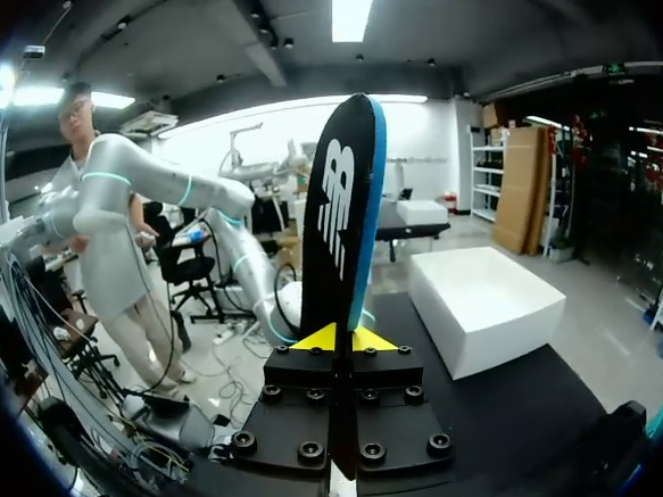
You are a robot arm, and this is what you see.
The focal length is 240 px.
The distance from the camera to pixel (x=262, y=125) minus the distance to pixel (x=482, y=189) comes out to -2.20 m.
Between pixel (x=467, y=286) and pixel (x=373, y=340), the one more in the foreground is pixel (x=373, y=340).
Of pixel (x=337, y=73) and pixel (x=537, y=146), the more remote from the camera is pixel (x=337, y=73).
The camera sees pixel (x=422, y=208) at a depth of 1.58 m.
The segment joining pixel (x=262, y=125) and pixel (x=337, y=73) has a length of 3.28 m.
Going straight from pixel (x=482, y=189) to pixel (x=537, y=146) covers 1.96 m.
